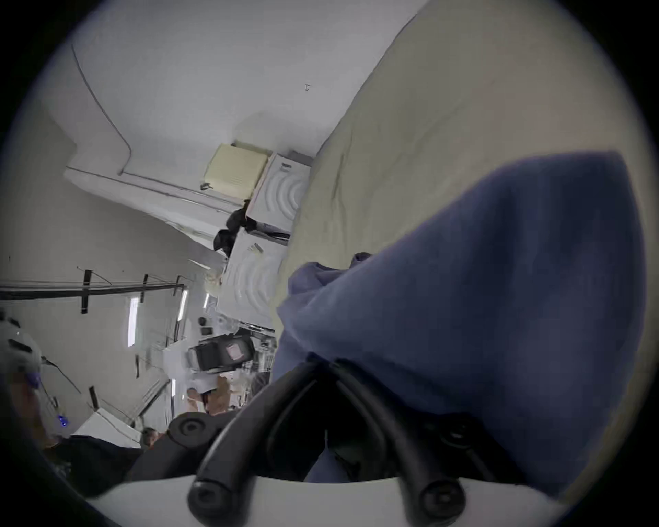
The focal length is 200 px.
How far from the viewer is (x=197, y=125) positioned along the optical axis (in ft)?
3.74

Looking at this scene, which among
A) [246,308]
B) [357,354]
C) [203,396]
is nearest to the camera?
[357,354]

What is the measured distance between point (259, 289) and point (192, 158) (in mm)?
1896

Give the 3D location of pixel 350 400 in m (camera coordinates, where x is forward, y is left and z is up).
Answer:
(0.073, -0.009, -0.061)

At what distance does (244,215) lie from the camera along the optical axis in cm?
127.0

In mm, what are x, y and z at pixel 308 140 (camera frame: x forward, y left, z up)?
(1249, 154, 908)

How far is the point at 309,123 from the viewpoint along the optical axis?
107.0cm

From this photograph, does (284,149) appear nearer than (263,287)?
No

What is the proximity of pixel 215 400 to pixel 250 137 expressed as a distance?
5.640ft

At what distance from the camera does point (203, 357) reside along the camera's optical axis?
0.663ft

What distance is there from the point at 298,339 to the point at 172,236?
4.62 m

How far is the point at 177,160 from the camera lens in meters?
1.72

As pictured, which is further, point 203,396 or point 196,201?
point 196,201

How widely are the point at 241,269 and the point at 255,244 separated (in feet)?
0.61

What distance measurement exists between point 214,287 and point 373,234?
1.44m

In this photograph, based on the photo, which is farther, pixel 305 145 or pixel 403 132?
pixel 305 145

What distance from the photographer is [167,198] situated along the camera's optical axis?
1.72m

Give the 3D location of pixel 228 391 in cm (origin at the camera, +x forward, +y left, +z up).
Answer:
(25.8, 17.3, -22.0)

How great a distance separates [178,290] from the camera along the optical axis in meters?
3.32

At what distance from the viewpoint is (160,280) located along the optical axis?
10.281 feet

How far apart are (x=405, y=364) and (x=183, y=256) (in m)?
4.52

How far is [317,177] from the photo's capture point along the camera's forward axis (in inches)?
28.66

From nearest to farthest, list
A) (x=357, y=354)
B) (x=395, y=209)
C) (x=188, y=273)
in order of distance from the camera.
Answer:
(x=357, y=354)
(x=395, y=209)
(x=188, y=273)
